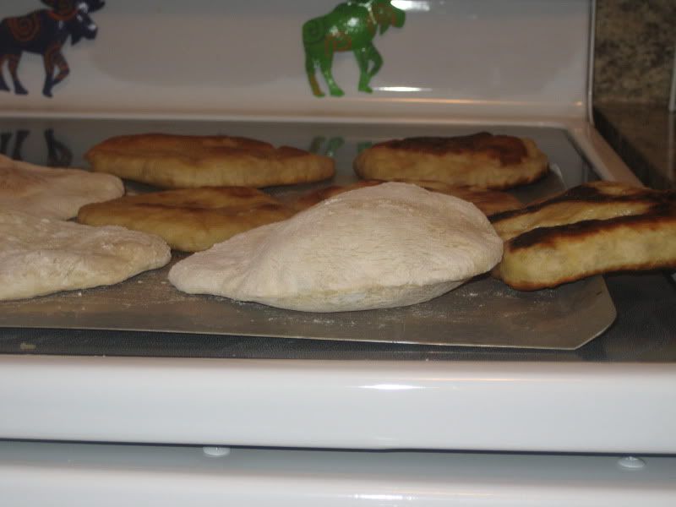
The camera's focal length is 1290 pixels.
[request] More than 300 cm between the camera and point (400, 2)?
A: No
B: Yes
[reply] A
[request] Where along the depth axis is the pita bread near (351, 253), counting from the camera?
A: 36 cm
B: 66 cm
C: 119 cm
[reply] B
[request] Tell me the distance between the camera and the golden brown flatbread near (205, 162).
A: 64 cm
B: 127 cm
C: 90 cm
D: 46 cm
[reply] C
[request] Camera-to-point (432, 18) range?
A: 230 cm
B: 108 cm
[reply] B
[request] Between point (432, 18) and the golden brown flatbread near (205, 162), how far is it?
A: 16 cm
B: 49 cm
C: 9 cm
D: 28 cm
[reply] D
